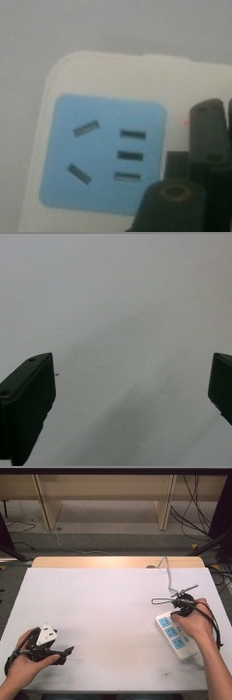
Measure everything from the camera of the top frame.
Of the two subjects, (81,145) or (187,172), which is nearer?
(187,172)

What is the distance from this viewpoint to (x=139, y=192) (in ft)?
0.37

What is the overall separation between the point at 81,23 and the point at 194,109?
0.07 meters

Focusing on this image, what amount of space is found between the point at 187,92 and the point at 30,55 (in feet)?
0.23

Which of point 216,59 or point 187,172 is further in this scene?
point 216,59

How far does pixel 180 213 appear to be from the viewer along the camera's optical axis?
65 mm

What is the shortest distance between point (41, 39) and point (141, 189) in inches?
3.09

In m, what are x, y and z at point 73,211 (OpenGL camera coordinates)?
(-0.012, -0.028, -0.116)

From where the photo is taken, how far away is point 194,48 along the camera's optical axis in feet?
0.49

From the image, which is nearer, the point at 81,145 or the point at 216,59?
the point at 81,145

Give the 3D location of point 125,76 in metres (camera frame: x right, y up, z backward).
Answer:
(0.003, 0.012, -0.122)

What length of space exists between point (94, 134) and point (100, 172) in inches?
0.47

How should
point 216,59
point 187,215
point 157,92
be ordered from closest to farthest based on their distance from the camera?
1. point 187,215
2. point 157,92
3. point 216,59

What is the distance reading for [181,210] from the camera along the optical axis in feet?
0.21

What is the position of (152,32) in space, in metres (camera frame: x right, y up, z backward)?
(0.015, 0.034, -0.153)

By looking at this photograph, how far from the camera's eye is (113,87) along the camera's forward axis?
0.12 metres

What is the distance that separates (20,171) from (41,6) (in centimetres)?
6.6

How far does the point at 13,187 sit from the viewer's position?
0.15 m

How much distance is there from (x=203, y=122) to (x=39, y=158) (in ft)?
0.18

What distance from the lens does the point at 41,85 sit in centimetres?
15.6

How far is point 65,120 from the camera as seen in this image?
0.398 feet

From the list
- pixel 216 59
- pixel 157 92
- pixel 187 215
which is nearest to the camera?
pixel 187 215

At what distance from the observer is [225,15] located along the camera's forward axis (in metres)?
0.15
